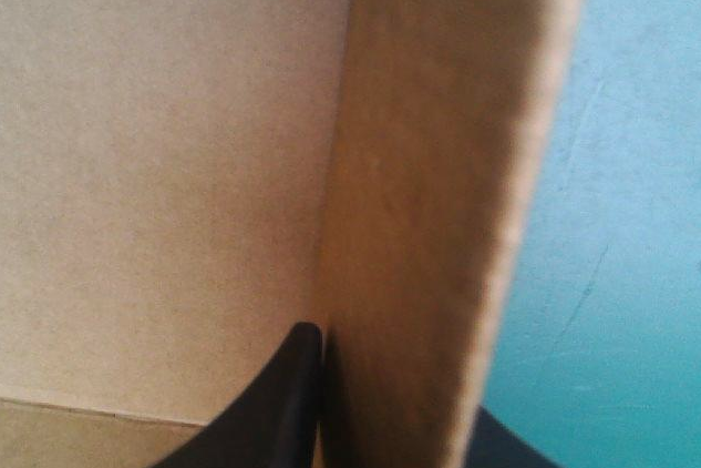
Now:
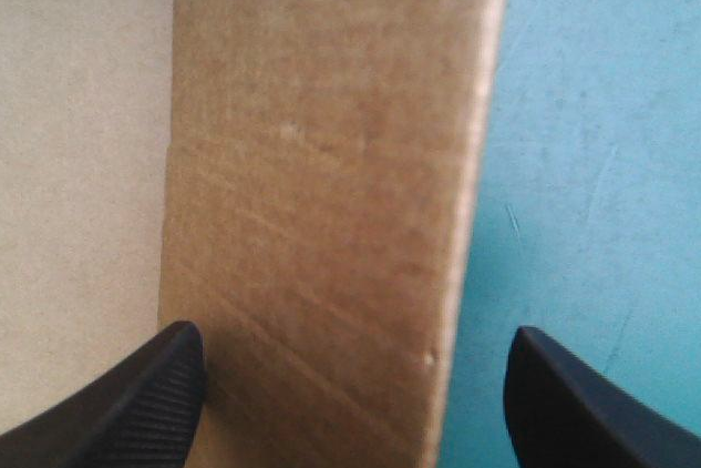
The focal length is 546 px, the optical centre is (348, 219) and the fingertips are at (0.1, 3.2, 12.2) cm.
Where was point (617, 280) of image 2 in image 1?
[594, 218]
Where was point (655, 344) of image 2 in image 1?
[628, 279]
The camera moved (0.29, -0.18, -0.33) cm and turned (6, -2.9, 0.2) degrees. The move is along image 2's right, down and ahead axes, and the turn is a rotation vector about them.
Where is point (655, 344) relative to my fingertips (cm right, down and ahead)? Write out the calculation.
Same point in image 1: (628, 279)
Lens distortion: small, but the point shifts too little to triangulate reliably
Depth: about 17.5 cm
Right of the camera = (x - centre x) * depth / focal length = (655 - 348) * 17.5 / 546 = 9.8 cm
Down from the camera = (y - centre y) * depth / focal length = (344 - 219) * 17.5 / 546 = 4.0 cm
Offset = (right, down, depth) - fingertips = (9.8, 4.0, 17.5) - (0.1, 3.2, 12.2) = (9.7, 0.8, 5.3) cm
Would the fingertips close on that exact spot? no
